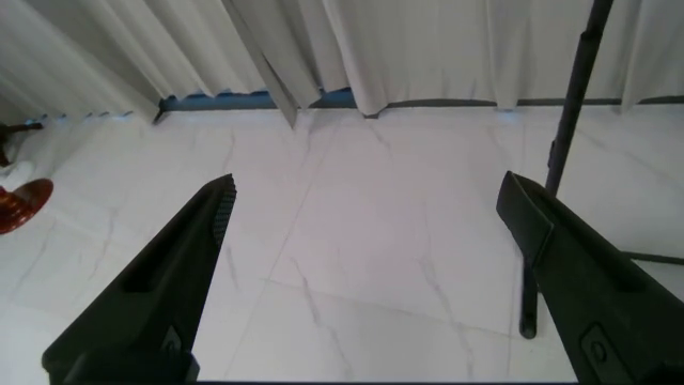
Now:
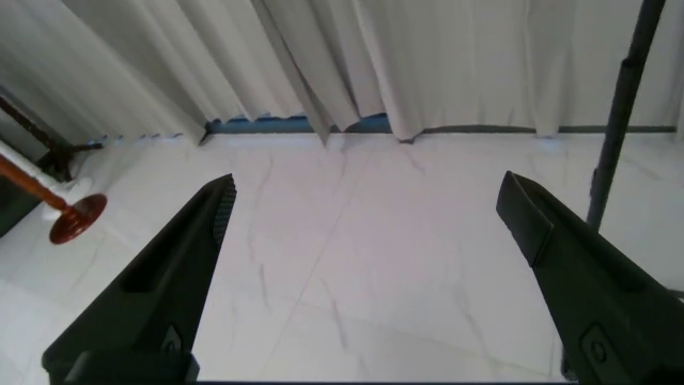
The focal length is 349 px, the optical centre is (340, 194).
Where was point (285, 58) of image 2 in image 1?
[244, 29]
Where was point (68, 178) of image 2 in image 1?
[5, 162]
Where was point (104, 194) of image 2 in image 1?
[49, 178]
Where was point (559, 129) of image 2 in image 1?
[518, 103]
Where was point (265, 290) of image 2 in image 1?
[233, 271]
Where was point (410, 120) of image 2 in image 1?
[376, 95]
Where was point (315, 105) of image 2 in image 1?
[280, 83]
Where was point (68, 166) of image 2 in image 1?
[4, 149]
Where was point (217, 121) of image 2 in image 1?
[172, 98]
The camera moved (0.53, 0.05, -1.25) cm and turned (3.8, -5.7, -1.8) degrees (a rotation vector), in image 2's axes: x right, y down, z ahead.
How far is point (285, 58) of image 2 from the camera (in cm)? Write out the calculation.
Match in image 1: (244, 29)
Lens distortion: small
Without the rotation = (244, 29) rotated by (-3.8, 5.7, 1.8) degrees = (287, 57)
Disparity in x = 287 − 285 = 2 px, too small to triangulate
Depth ≈ 140.3 cm
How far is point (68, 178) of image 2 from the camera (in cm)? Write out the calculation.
Match in image 1: (5, 162)
Lens distortion: small
Without the rotation = (5, 162) rotated by (-3.8, 5.7, 1.8) degrees = (68, 178)
Disparity in x = 68 − 68 = 0 px, too small to triangulate
Depth ≈ 264.9 cm
